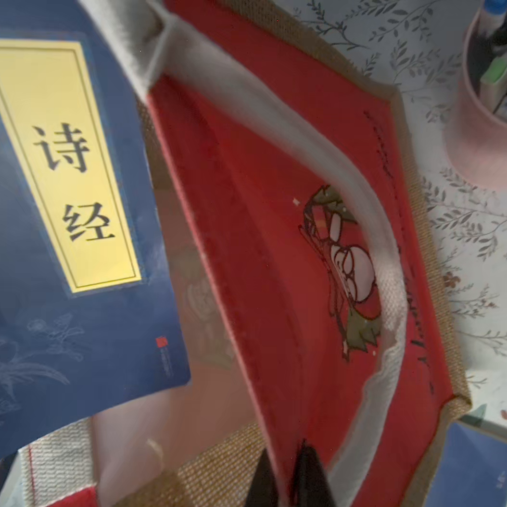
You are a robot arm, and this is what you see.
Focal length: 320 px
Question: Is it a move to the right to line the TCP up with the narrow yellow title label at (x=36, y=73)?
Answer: no

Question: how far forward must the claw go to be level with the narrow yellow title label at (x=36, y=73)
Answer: The axial distance from the jaws to the narrow yellow title label at (x=36, y=73) is 5.7 centimeters.

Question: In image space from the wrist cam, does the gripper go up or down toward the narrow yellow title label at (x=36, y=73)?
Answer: In the wrist camera frame, the gripper points at the narrow yellow title label at (x=36, y=73) by going up.

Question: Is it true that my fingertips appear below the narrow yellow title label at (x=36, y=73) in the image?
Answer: Yes.

